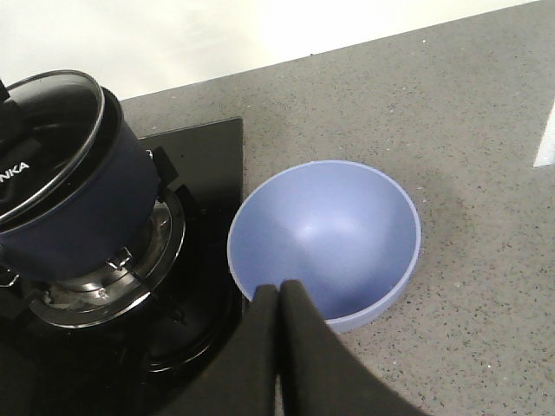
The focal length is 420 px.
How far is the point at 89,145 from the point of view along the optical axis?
32.3cm

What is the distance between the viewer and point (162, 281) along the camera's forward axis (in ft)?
1.343

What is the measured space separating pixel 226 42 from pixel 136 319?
37.7 centimetres

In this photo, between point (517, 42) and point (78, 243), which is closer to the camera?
point (78, 243)

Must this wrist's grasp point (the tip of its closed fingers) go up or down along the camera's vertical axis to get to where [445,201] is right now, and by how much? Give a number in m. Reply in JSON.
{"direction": "up", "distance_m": 0.030}

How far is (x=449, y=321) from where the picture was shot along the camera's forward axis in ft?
1.096

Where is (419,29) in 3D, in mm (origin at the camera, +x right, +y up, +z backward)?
(184, 225, -569)

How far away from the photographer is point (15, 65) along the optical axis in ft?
1.865

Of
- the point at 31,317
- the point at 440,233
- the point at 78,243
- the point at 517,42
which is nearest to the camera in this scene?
the point at 78,243

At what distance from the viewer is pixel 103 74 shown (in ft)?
1.950

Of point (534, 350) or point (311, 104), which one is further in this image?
point (311, 104)

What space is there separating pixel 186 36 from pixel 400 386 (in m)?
0.483

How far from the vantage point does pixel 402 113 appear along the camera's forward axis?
48.4cm

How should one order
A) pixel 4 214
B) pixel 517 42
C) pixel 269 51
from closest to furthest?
pixel 4 214, pixel 517 42, pixel 269 51

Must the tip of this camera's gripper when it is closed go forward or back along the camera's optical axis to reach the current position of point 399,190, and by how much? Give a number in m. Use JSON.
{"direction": "forward", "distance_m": 0.215}

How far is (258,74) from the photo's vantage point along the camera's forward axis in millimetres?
590

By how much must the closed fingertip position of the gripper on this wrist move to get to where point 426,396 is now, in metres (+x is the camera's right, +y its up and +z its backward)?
(0.103, -0.109, -0.189)

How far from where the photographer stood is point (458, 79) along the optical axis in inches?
19.52

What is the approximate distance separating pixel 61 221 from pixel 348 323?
21.7cm

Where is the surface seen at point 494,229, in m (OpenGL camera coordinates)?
(0.186, -0.026, -0.372)

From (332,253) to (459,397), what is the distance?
147mm

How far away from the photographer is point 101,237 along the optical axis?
0.343 metres

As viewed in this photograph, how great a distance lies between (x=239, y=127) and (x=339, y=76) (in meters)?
0.146

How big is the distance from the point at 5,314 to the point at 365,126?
426 mm

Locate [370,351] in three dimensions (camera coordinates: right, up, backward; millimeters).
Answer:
(70, -119, -334)

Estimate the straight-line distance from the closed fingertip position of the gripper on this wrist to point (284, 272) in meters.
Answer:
0.269
